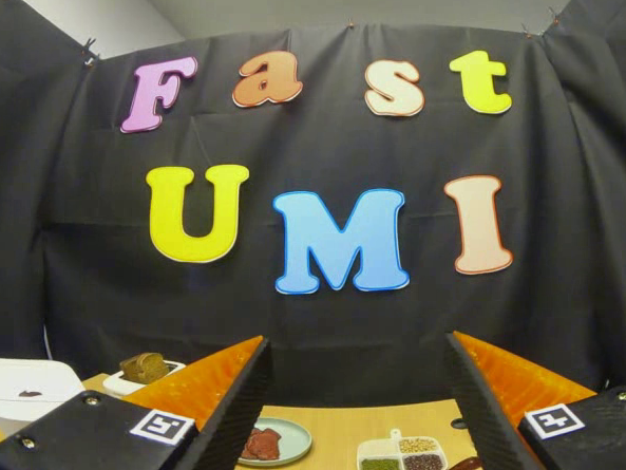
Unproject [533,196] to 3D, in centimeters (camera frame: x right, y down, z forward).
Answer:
(62.1, -10.8, 80.7)

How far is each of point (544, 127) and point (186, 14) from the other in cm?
270.4

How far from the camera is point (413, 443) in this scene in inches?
20.65

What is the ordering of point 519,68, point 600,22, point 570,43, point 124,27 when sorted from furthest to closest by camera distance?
point 124,27 > point 519,68 > point 570,43 > point 600,22

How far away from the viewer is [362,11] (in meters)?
1.965

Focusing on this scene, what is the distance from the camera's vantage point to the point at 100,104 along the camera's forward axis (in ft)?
3.193

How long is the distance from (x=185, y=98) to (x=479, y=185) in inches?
38.08

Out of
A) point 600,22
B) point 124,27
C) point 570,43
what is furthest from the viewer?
point 124,27

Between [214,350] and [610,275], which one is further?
[214,350]

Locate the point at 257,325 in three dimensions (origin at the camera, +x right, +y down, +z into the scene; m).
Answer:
(-0.152, 0.274, 0.865)

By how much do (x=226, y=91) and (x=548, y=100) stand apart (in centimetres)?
105.7

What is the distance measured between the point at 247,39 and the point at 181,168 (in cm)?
58.5

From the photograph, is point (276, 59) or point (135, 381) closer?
point (135, 381)

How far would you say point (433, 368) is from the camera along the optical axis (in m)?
0.774

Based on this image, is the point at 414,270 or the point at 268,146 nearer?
the point at 414,270

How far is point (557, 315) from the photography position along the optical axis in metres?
0.699

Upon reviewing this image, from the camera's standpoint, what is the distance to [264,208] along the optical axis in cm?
90.8

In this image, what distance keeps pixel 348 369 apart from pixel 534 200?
2.400ft

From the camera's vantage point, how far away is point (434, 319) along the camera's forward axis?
798 mm

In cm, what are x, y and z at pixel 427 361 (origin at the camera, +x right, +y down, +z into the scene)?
(27.8, 37.7, 78.0)

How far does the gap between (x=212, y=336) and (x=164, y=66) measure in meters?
1.019

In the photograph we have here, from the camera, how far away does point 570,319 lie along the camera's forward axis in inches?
26.53

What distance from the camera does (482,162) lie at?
0.848 metres
